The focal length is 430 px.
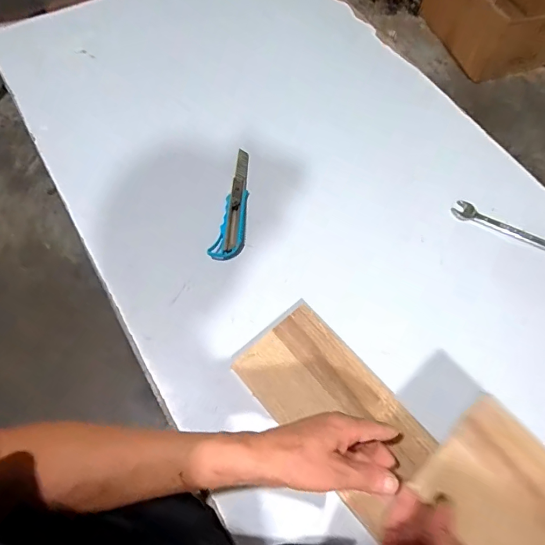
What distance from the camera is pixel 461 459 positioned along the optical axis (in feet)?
1.373

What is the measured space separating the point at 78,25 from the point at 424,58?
1.953m

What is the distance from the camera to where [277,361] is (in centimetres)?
55.4

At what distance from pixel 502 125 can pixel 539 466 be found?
2080mm

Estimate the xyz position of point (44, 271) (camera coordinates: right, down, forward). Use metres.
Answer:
(-0.942, -0.003, 1.753)

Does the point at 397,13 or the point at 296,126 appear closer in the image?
the point at 296,126

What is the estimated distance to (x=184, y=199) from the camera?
0.662 m

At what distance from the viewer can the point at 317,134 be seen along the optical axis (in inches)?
30.10

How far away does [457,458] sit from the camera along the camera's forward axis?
419 mm

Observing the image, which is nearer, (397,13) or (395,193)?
(395,193)

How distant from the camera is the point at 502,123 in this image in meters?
2.089

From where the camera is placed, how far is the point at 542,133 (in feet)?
6.789

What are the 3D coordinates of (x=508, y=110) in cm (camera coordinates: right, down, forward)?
(114.9, -78.5, 209.2)

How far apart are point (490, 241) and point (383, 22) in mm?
2109

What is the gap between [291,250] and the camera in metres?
0.675

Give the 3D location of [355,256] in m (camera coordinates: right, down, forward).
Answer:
(0.136, -0.027, 0.699)

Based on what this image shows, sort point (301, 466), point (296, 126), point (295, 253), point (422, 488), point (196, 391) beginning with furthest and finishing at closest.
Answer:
point (296, 126) → point (295, 253) → point (196, 391) → point (422, 488) → point (301, 466)

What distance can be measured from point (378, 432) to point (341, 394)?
0.115m

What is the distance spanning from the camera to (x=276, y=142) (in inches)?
29.75

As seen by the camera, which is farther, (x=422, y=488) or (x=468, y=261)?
(x=468, y=261)

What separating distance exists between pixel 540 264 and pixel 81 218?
716 millimetres

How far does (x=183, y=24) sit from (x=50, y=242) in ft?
3.716

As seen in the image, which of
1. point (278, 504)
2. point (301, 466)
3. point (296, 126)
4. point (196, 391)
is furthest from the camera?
point (296, 126)
